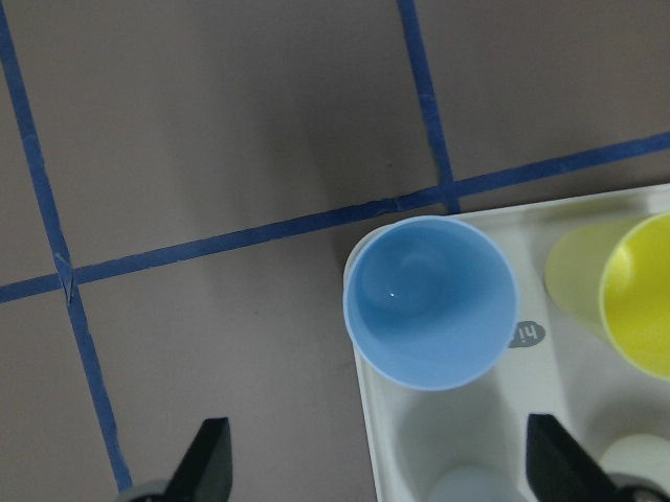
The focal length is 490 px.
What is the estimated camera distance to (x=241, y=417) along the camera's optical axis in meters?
0.30

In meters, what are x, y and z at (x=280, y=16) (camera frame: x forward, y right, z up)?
(0.284, -0.034, 0.139)

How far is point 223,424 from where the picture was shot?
0.466ft

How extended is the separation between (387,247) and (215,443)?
0.17 meters

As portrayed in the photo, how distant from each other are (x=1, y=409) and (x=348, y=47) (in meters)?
0.30

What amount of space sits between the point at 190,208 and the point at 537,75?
0.728 ft

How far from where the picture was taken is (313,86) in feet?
0.94

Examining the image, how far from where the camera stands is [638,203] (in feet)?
0.95

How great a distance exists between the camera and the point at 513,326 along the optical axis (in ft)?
0.69

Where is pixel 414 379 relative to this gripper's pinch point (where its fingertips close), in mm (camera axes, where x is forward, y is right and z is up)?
(54, 21, 2)

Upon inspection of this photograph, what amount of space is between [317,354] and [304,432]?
0.164 ft

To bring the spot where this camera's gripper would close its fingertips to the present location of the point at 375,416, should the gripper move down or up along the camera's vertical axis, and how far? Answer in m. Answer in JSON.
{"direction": "down", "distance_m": 0.043}

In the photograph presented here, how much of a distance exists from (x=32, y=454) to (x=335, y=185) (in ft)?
0.82

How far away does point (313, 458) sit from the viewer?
0.30 meters

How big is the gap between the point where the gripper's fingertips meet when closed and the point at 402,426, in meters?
0.15

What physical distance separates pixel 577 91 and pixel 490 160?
66 mm

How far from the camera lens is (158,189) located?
28.9cm

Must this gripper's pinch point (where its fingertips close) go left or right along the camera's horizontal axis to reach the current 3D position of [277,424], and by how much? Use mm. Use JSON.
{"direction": "left", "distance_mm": 49}

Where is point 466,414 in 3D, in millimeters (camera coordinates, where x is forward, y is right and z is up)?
(298, 79, -99)

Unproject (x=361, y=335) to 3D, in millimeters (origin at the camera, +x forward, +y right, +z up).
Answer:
(231, 11, -39)

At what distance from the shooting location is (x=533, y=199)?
293 mm

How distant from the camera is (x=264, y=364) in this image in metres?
0.30
